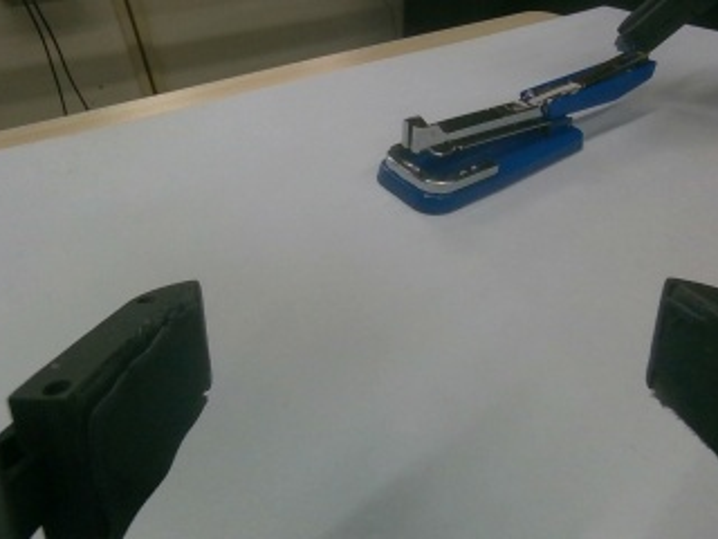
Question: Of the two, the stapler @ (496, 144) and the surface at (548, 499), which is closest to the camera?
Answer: surface at (548, 499)

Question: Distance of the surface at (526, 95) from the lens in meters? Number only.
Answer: 0.298

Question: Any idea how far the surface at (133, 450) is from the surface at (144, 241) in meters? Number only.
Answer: 0.201

